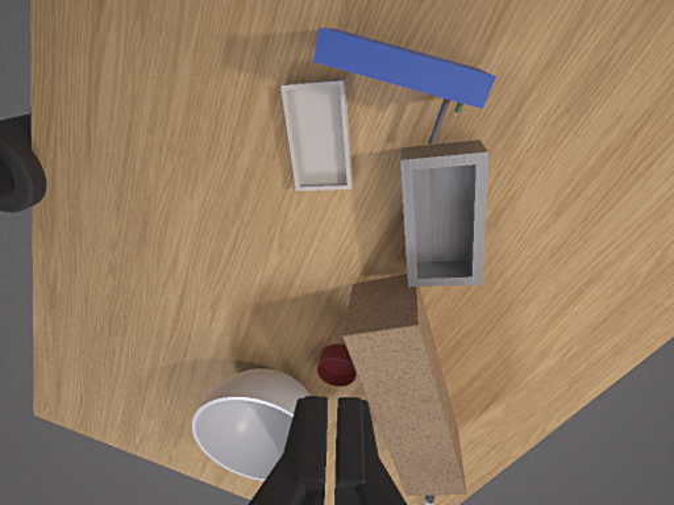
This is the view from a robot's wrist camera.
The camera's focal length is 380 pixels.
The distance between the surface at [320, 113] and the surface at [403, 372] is 24 centimeters.
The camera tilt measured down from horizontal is 59 degrees.
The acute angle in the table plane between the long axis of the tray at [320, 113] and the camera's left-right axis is 85 degrees.
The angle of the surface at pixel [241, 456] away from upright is 8 degrees.
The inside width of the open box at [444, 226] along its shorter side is 5 centimeters.
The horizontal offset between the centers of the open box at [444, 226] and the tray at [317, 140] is 13 centimeters.
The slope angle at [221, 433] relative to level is 74 degrees.
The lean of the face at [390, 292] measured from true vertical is 0 degrees.
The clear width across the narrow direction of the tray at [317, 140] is 5 centimeters.
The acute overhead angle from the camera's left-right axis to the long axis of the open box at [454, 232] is 82 degrees.
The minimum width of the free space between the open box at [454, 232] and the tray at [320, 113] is 4 centimeters.
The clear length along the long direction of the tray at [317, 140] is 8 centimeters.
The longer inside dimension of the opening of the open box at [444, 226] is 10 centimeters.
